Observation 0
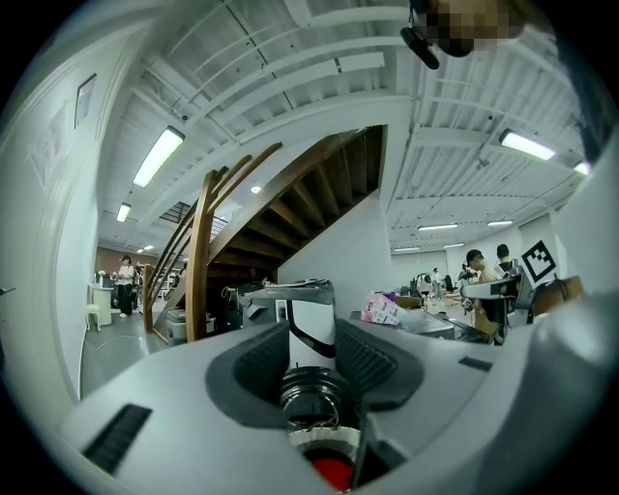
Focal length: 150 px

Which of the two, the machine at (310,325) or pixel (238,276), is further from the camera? pixel (238,276)
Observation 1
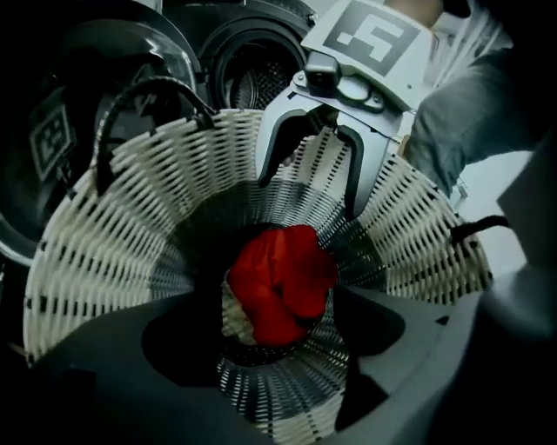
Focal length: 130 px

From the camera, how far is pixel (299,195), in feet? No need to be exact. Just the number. 1
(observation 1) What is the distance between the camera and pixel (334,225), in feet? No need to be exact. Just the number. 1
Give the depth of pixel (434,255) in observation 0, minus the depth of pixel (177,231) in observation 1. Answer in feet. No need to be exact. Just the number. 14
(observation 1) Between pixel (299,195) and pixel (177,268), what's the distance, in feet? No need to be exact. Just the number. 1
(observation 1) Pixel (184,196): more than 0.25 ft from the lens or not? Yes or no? yes
